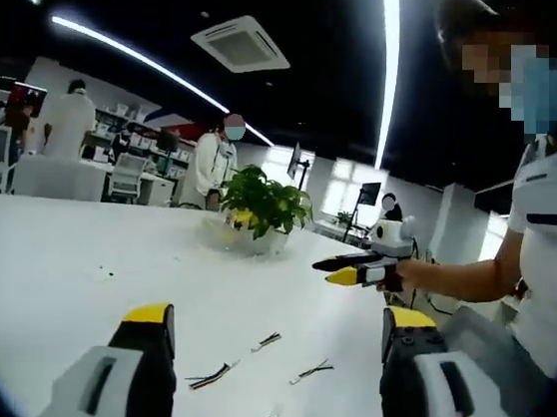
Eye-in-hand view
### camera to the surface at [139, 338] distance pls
Estimated at 0.06 metres.

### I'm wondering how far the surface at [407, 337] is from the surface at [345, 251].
Close to 1.48 metres.

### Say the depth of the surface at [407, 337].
It's about 0.07 metres away.

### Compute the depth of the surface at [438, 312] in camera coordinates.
Looks like 2.29 metres.

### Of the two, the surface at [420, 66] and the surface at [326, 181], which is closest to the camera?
The surface at [420, 66] is the nearer one.

